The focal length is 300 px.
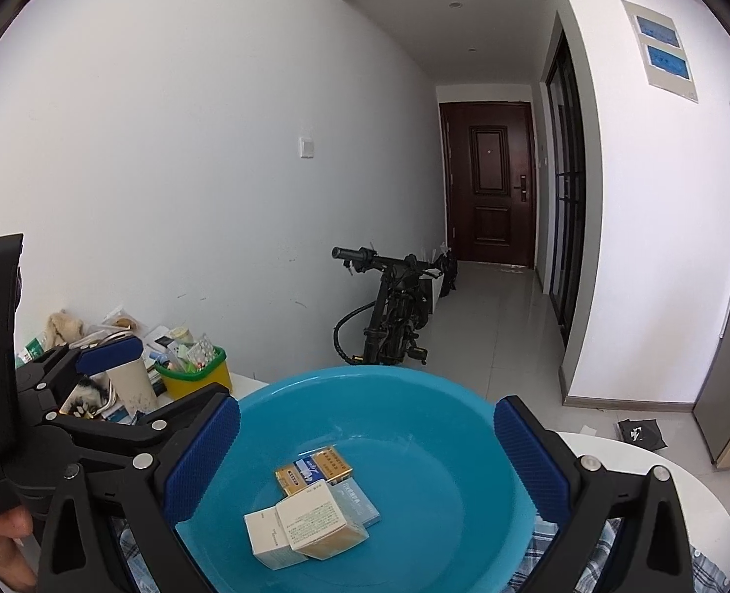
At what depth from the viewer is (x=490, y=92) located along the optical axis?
2996mm

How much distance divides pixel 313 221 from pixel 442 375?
115.6cm

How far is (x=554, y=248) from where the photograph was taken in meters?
2.609

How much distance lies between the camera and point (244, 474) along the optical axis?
296 millimetres

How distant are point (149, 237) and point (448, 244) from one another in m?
3.766

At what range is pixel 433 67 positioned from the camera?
262.9 centimetres

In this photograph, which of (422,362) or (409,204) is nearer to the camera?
(422,362)

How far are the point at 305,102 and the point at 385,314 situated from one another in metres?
1.001

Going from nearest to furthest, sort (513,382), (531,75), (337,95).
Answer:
(337,95), (513,382), (531,75)

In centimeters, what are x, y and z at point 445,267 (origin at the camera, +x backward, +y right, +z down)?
(-288.7, 78.6, -28.5)

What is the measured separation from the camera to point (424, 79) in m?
2.771

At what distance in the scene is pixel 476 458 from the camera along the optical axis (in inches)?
10.69

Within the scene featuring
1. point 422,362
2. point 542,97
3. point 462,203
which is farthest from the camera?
point 462,203

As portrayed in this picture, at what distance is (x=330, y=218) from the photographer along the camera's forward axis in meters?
1.455

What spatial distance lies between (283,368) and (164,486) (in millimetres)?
1230

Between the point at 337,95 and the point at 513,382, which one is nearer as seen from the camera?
the point at 337,95

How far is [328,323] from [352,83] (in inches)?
55.07

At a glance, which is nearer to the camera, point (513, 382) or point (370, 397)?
point (370, 397)

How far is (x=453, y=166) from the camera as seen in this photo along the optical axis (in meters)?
3.593

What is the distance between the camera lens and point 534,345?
1918mm

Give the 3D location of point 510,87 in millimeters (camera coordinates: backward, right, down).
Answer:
(-2844, 1836, -2673)

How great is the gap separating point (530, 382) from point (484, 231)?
2614 millimetres

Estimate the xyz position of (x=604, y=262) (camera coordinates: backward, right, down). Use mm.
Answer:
(-1017, 1049, -161)
